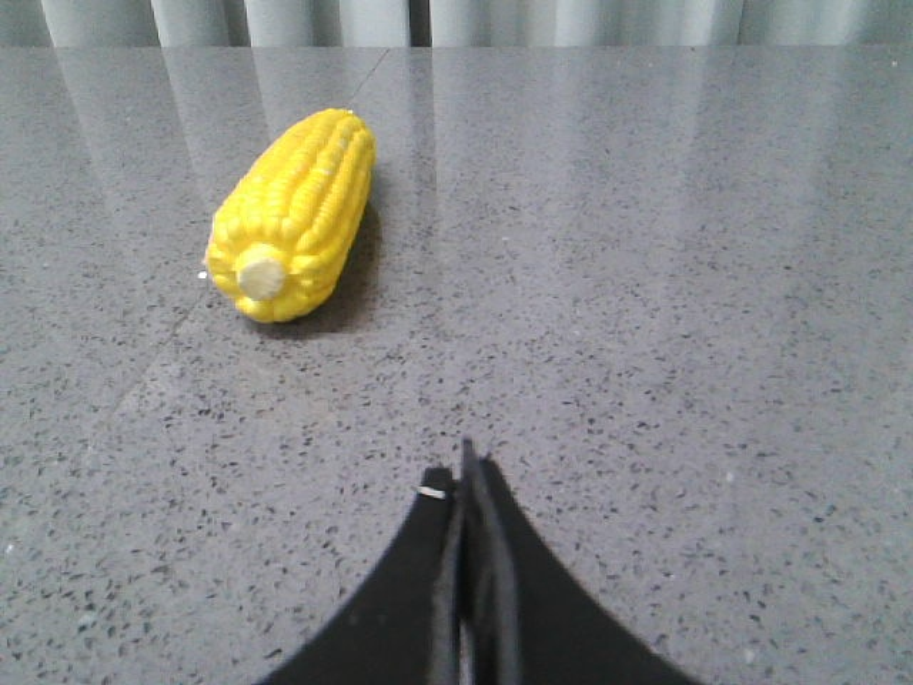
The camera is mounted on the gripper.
what in-plane offset gets the end effector aligned with the corn located at (294, 211) in the wrist cam view
=> Shift 2.3 inches left and 0.9 inches up.
Question for the scene: gripper goes 2 inches ahead in its facing direction — is the corn located at (294, 211) still beyond it? Answer yes or no.
=> yes
